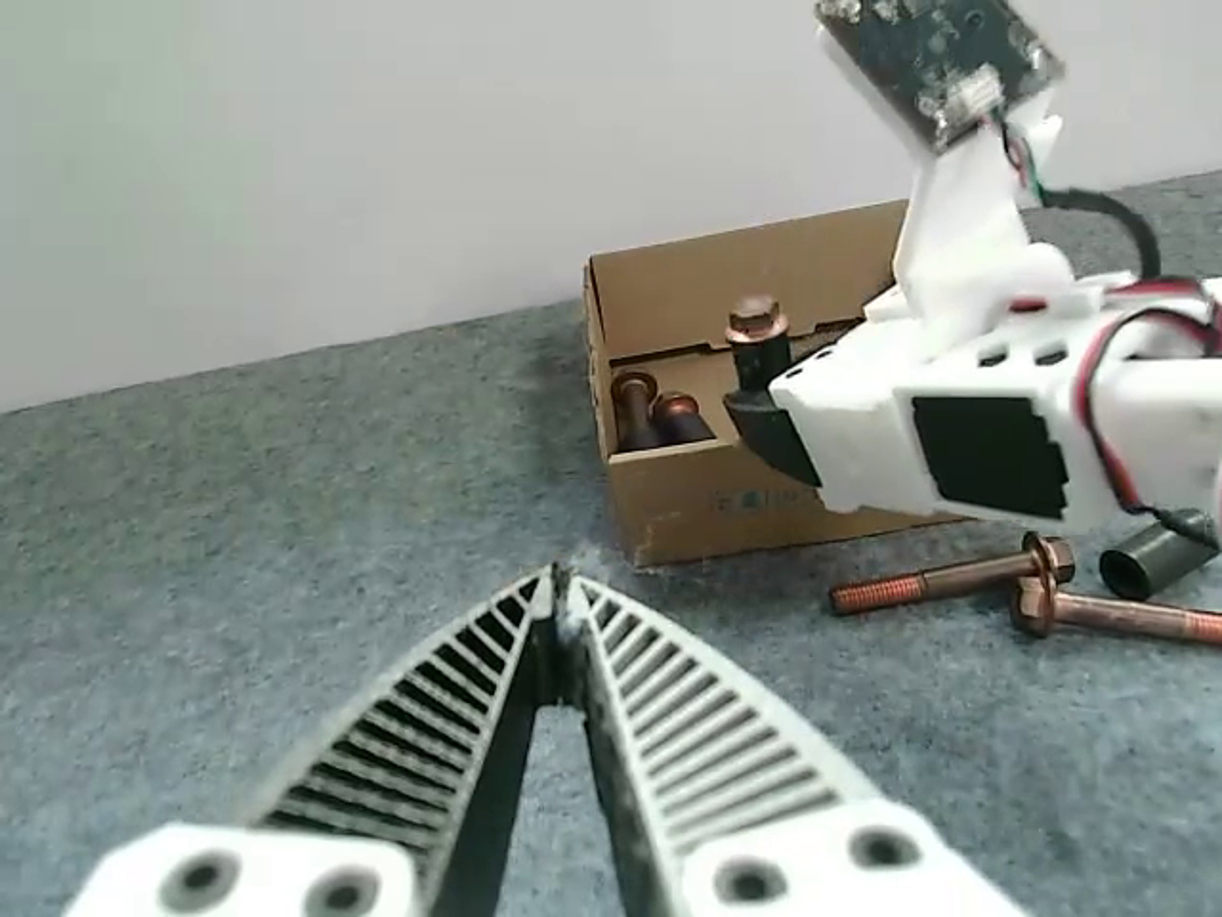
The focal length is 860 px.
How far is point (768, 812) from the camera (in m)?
0.08
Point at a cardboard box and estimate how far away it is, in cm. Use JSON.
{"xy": [694, 501], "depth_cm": 29.4}
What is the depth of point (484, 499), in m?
0.36
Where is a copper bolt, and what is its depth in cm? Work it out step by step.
Location: (1045, 554)
Endpoints: (830, 591), (1072, 553)
Apparent size = √((1072 - 830)² + (591 - 553)²) = 245 px
Physical size ≈ 7.5 cm
Distance = focal length × physical size / apparent size = 860 × 7.5 / 245 = 26.3 cm
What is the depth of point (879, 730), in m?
0.25
